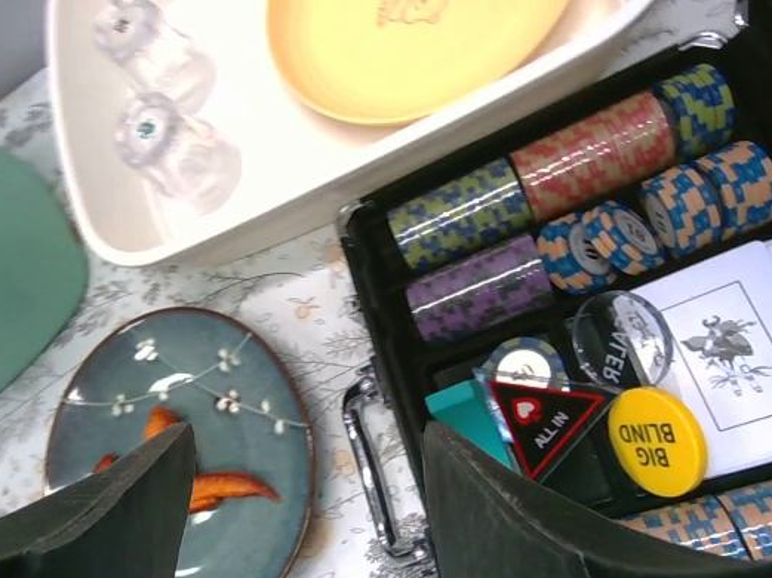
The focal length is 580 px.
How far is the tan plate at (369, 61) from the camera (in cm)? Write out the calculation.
True span ≈ 15.6 cm
Edges: (274, 61), (522, 61)
Span in pixels = 522 - 274 = 248 px
Distance = focal length * true span / span in pixels = 580 * 15.6 / 248 = 36.5 cm
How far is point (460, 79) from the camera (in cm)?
34.6
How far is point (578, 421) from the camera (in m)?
0.28
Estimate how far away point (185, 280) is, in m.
0.42
